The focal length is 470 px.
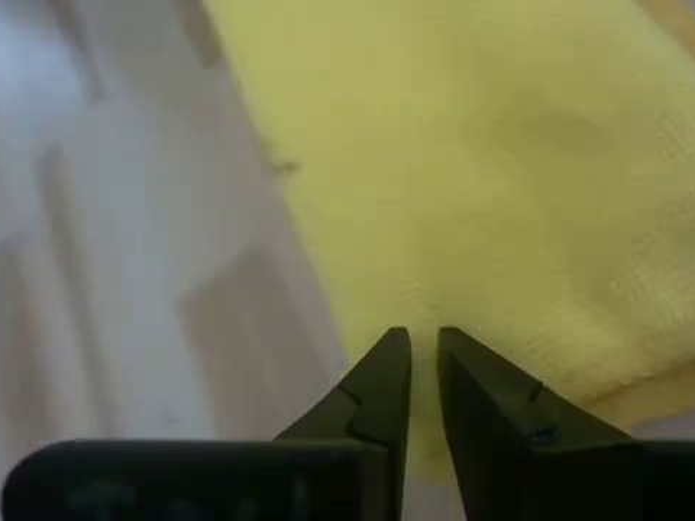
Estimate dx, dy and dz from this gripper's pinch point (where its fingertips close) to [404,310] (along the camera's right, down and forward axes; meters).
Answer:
(-0.004, -0.007, 0.007)

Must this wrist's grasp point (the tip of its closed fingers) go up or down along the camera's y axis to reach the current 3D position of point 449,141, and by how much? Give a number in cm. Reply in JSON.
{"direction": "up", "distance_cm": 5.2}

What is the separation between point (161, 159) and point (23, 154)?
82 millimetres

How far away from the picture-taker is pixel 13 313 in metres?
0.189

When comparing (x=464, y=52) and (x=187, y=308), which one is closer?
(x=464, y=52)

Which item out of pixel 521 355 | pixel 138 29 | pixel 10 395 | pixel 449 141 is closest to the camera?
pixel 521 355

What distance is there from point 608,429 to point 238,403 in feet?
0.344

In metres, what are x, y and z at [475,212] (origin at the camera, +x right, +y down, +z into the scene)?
(0.032, -0.012, 0.117)

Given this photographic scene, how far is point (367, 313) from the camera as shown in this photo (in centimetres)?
11.9

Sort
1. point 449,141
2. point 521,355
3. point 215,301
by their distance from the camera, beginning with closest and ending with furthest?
point 521,355
point 449,141
point 215,301

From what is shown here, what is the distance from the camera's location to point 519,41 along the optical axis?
12.1 centimetres

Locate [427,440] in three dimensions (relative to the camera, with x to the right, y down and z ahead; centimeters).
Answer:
(1.8, 4.1, 10.6)

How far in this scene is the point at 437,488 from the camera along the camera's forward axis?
109 mm

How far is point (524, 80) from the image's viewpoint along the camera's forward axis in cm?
11.9

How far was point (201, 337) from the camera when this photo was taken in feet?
0.488

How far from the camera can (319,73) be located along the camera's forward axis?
5.76 inches

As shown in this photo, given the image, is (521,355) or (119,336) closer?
(521,355)

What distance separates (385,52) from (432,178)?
0.045 meters

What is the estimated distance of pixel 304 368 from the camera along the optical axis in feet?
0.431

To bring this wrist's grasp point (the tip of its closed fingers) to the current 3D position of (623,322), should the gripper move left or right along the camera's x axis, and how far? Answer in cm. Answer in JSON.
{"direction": "right", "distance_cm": 4.1}

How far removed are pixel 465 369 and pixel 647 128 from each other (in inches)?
2.85

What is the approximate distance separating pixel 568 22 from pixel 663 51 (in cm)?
2.4

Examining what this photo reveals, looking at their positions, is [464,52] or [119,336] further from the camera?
[119,336]

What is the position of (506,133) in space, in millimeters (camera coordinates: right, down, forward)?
(41, -33, 119)

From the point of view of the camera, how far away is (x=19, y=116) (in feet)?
0.723

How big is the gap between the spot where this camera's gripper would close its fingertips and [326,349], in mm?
32

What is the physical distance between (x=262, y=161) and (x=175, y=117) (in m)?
0.046
